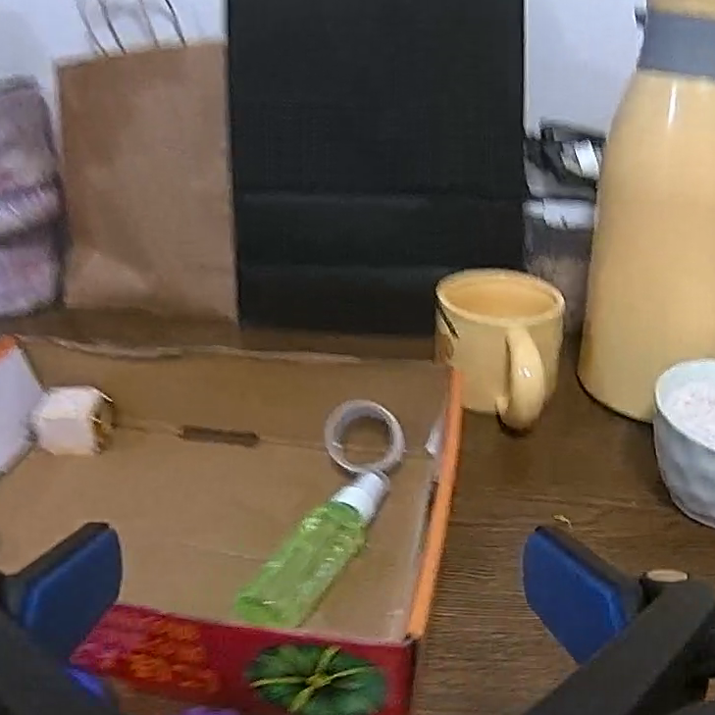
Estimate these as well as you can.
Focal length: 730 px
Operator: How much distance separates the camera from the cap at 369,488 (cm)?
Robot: 41.9 centimetres.
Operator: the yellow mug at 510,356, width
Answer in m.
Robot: 0.090 metres.
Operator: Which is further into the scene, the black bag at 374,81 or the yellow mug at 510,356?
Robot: The black bag.
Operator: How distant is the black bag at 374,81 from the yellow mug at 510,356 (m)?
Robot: 0.252 metres.
